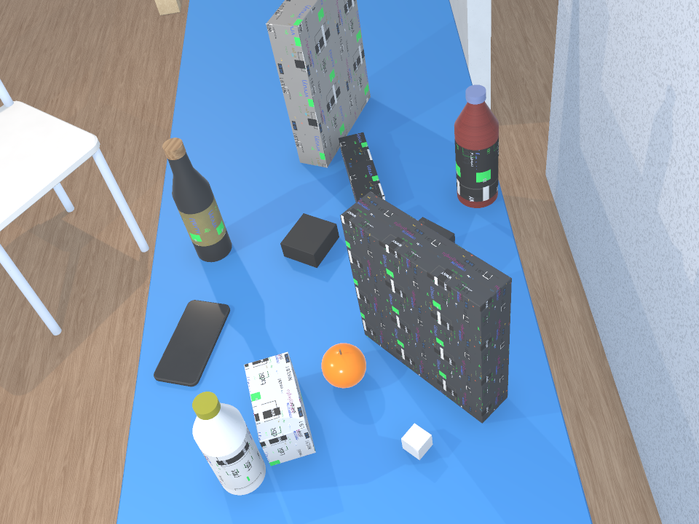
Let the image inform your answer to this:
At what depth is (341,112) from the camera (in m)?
1.40

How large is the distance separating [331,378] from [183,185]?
37.1 cm

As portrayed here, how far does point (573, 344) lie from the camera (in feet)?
6.82

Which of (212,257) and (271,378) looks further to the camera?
(212,257)

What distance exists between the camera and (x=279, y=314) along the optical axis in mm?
1196

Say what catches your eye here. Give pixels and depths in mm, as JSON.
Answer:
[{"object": "box", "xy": [279, 409], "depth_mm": 1007}]

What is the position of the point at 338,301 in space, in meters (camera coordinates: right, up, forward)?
(-0.017, -0.061, 1.197)

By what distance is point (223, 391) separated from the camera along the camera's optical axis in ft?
3.67

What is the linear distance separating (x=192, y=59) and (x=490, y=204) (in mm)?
779

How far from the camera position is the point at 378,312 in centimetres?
105.9

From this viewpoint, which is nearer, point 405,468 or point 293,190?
point 405,468

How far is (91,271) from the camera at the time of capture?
249.7 cm

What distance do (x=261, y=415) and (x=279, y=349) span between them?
0.16 m

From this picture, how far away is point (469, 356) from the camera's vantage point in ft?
3.06

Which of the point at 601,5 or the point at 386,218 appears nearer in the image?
the point at 386,218

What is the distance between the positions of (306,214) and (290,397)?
14.51 inches

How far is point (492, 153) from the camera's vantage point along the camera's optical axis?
47.37 inches

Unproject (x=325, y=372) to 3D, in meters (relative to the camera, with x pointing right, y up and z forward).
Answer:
(-0.033, -0.152, 1.067)
